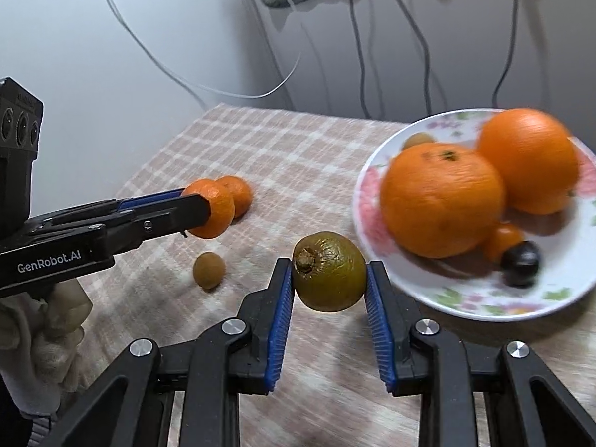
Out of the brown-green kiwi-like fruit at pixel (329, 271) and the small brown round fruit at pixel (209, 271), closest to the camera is the brown-green kiwi-like fruit.
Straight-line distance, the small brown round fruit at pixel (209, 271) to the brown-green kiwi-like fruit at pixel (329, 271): 14 centimetres.
